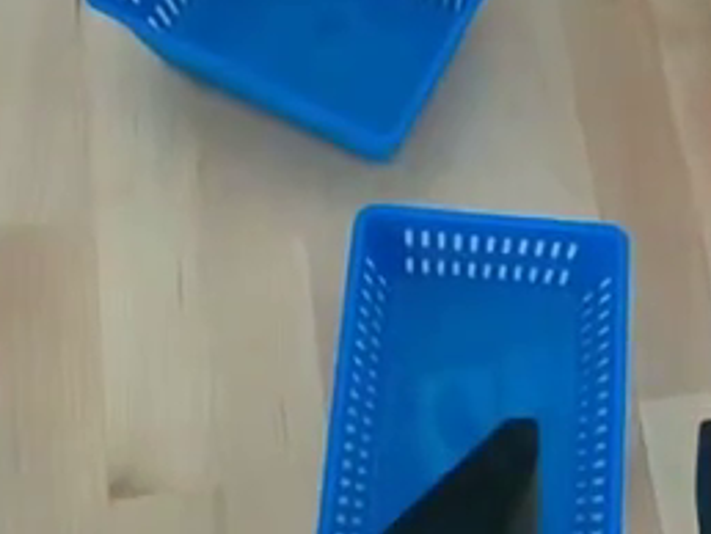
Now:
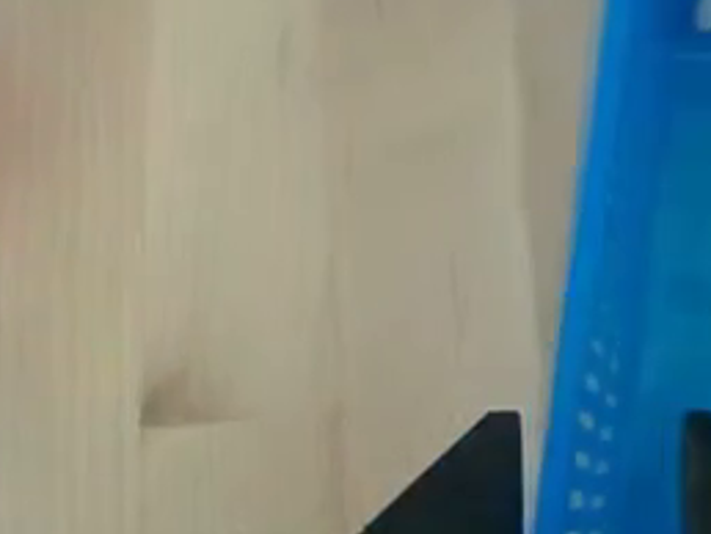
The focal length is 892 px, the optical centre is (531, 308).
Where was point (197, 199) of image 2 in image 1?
[134, 370]
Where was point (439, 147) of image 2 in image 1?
[271, 337]
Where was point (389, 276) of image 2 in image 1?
[247, 409]
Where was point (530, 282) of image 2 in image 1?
[322, 408]
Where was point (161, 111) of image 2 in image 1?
[109, 320]
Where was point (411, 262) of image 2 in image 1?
[259, 401]
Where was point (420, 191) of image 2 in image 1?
[262, 361]
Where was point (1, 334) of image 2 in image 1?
[21, 453]
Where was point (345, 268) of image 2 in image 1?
[222, 405]
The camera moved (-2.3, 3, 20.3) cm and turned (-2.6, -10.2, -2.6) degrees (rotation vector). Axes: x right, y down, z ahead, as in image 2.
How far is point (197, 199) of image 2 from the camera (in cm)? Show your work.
Same point in image 1: (134, 370)
Lens distortion: small
With the camera's turn undone = (134, 370) rotated by (2.6, 10.2, 2.6) degrees = (311, 313)
Parallax in x = 311 − 197 = 114 px
Pixels from centre = 311 − 531 = -220 px
Depth = (focal length × move right − pixels from centre × move ahead) ÷ parallax = (892 × (-2.3) − (-220) × 20.3) ÷ 114 = (-2051.6 − (-4466)) ÷ 114 = 2414.4 ÷ 114 = 21.2 cm
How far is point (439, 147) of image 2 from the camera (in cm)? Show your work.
Same point in image 1: (271, 337)
Lens distortion: small
With the camera's turn undone = (271, 337) rotated by (2.6, 10.2, 2.6) degrees = (436, 288)
Parallax in y = 288 − 147 = 141 px
Pixels from centre = 288 − 308 = -20 px
Depth = (focal length × move down − pixels from centre × move ahead) ÷ parallax = (892 × 3 − (-20) × 20.3) ÷ 141 = (2676 − (-406)) ÷ 141 = 3082 ÷ 141 = 21.9 cm
